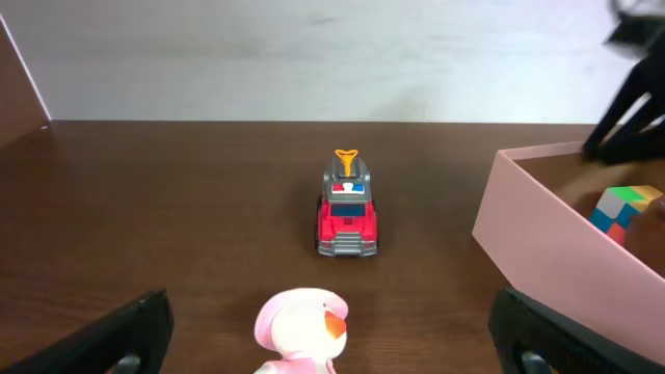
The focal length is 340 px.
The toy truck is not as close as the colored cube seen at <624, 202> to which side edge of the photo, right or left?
right
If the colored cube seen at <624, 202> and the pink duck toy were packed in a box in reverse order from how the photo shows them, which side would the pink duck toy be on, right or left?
right
